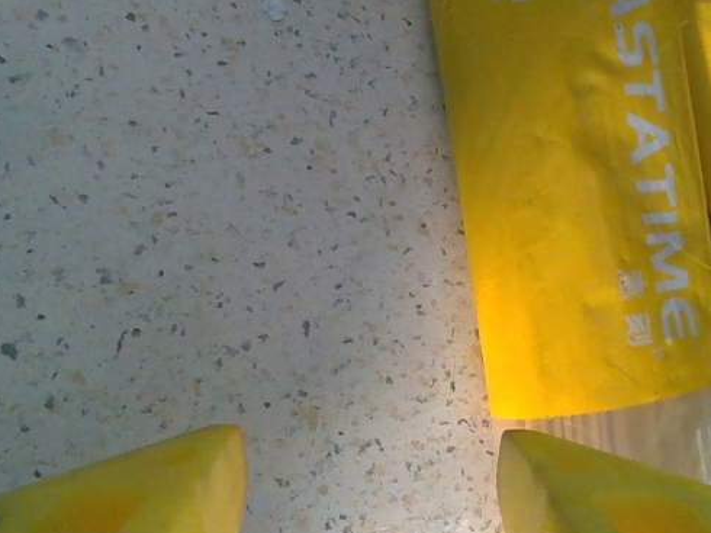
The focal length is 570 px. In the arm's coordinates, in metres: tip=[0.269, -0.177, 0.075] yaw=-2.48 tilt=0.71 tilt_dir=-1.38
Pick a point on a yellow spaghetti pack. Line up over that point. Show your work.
Yellow spaghetti pack: pixel (560, 42)
Spot straight below the gripper: (284, 411)
Offset right in the picture ≈ 0.074 m
Offset up in the picture ≈ 0.107 m
Picture right, in the arm's axes = (cos(yaw), sin(yaw)) = (cos(-2.48), sin(-2.48)) = (-0.789, -0.614)
Picture up, in the arm's axes = (-sin(yaw), cos(yaw)) = (0.614, -0.789)
Move = offset right * picture right + offset up * picture up = 0.074 * (-0.789, -0.614) + 0.107 * (0.614, -0.789) = (0.007, -0.130) m
Goal = tip + move = (0.269, -0.177) + (0.007, -0.130) = (0.276, -0.307) m
Distance to move = sqrt(0.007^2 + (-0.130)^2) = 0.130 m
Already lined up (within 0.02 m)? 0.130 >= 0.02, so no
